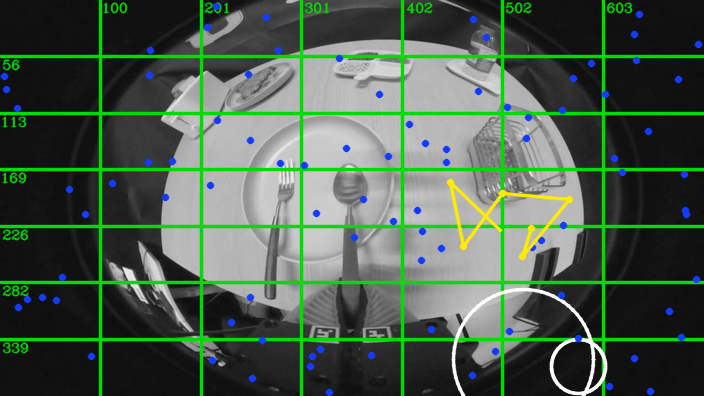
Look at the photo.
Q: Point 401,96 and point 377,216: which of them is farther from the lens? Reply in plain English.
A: That's point 401,96.
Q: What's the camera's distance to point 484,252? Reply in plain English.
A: The depth is 169 millimetres.
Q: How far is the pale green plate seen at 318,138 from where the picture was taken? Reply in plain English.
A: The depth is 231 millimetres.
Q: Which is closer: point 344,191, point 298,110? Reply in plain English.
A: I'd say point 344,191.
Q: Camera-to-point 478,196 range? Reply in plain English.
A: Estimated at 186 millimetres.
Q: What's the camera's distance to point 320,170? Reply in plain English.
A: Maybe 222 millimetres.
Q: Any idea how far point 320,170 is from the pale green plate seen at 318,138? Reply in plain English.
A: My estimate is 58 millimetres.
